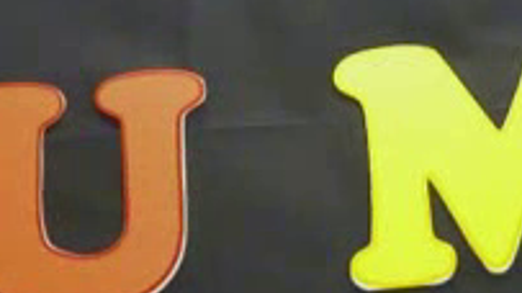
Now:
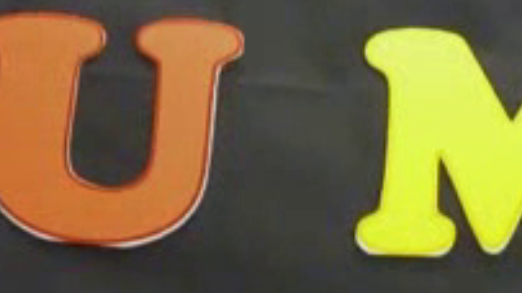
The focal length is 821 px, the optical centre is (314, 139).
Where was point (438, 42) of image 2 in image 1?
[409, 57]
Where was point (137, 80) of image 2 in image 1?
[102, 141]
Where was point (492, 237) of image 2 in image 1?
[496, 255]
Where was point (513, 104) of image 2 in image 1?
[498, 111]
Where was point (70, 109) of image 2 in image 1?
[39, 178]
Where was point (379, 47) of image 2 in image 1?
[348, 71]
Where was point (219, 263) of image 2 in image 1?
out of view
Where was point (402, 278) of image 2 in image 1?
out of view
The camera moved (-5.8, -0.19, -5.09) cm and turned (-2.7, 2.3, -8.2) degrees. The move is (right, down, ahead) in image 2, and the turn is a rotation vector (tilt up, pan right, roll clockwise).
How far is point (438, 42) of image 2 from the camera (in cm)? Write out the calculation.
Match in image 1: (409, 57)
Lens distortion: too large to triangulate
Estimated depth ≈ 92.3 cm
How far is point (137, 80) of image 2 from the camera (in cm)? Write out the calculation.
Match in image 1: (102, 141)
Lens distortion: too large to triangulate
Estimated depth ≈ 89.9 cm
